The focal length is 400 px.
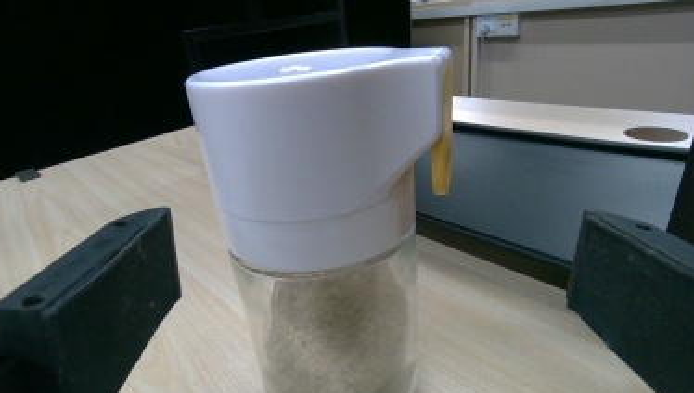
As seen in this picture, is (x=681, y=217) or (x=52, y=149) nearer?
(x=681, y=217)

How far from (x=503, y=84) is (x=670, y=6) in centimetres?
53.2

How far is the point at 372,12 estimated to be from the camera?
1.290 m

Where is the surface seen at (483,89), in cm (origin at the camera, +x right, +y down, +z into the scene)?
(55.7, -43.7, 166.6)

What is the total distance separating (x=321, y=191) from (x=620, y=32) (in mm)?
1557

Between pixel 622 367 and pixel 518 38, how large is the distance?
1568mm

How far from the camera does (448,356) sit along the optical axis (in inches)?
6.72

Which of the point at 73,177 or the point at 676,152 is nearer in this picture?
the point at 676,152

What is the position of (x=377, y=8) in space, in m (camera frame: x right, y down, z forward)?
(0.098, -0.610, 1.302)

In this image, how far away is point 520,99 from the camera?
1577 mm

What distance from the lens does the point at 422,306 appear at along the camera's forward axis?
19.9 cm

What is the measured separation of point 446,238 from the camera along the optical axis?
0.252 metres

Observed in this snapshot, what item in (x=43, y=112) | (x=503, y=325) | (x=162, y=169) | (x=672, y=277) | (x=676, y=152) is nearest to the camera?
(x=672, y=277)

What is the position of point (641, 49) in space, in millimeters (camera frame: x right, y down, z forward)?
(910, -457, 1269)

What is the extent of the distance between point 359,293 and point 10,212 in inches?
16.82

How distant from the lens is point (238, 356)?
7.40 inches

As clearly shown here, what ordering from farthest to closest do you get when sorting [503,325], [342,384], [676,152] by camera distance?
[676,152]
[503,325]
[342,384]

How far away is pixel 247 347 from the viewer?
192 millimetres

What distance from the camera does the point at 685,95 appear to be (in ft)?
4.082

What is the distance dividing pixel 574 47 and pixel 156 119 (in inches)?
55.01

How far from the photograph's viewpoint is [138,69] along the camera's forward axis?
1.141m

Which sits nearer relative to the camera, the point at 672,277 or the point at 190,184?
the point at 672,277

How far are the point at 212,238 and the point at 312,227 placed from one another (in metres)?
0.215
